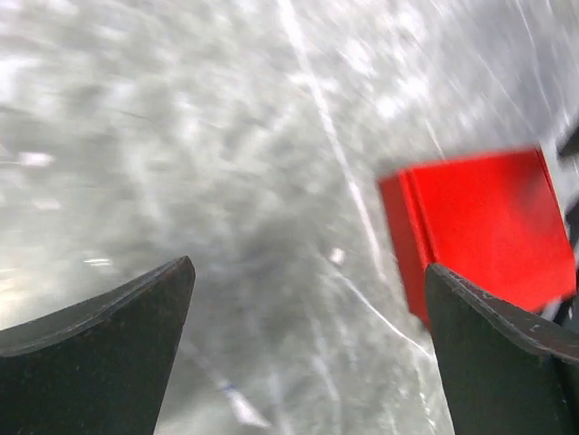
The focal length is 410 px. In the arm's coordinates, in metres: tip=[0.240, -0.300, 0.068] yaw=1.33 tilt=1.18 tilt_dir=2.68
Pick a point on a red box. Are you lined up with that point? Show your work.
Red box: pixel (482, 216)
Where the gripper would land if it went straight down: (254, 283)
Gap right in the picture ≈ 0.126 m
Gap up in the picture ≈ 0.043 m
Picture right, in the arm's axes = (cos(yaw), sin(yaw)) = (cos(1.33), sin(1.33)) = (0.238, 0.971)
Picture up, in the arm's axes = (-sin(yaw), cos(yaw)) = (-0.971, 0.238)
Move = gap right × picture right + gap up × picture up = 0.126 × (0.238, 0.971) + 0.043 × (-0.971, 0.238) = (-0.012, 0.133) m
New position = tip + move = (0.240, -0.300) + (-0.012, 0.133) = (0.228, -0.167) m
Distance to move = √((-0.012)² + 0.133²) = 0.134 m
Lined up (within 0.02 m)? 0.134 ≥ 0.02, so no
